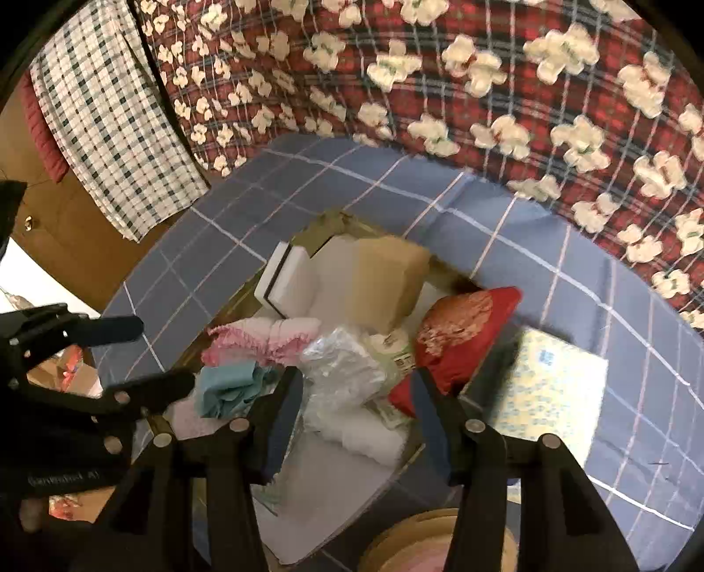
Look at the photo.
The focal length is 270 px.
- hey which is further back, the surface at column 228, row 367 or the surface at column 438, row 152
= surface at column 438, row 152
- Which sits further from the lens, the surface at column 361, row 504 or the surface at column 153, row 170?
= surface at column 153, row 170
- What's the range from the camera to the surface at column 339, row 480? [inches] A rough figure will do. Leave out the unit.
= 7
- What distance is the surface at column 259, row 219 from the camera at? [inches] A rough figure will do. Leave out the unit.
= 14
